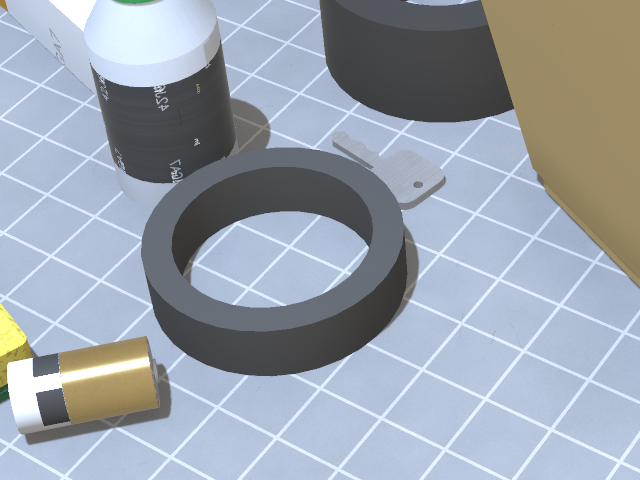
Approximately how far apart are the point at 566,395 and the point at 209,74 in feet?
0.60

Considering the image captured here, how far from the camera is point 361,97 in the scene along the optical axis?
2.258 ft

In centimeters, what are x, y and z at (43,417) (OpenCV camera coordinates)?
(-9.6, 6.2, 55.9)

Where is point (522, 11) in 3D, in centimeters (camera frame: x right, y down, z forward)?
(6.7, -7.6, 53.5)

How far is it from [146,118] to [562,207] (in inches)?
6.54

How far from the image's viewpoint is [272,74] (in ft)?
2.33

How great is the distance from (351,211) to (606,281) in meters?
0.10

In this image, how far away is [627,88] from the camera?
0.49m

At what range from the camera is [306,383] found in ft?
1.90

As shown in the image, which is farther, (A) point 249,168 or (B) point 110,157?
(B) point 110,157

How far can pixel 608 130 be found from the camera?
526 millimetres

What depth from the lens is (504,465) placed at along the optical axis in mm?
545

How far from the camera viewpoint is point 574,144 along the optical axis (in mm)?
569

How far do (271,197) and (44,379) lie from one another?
0.13m

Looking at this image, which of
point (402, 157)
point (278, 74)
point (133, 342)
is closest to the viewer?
point (133, 342)

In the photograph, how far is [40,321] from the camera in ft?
2.01

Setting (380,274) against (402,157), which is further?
(402,157)
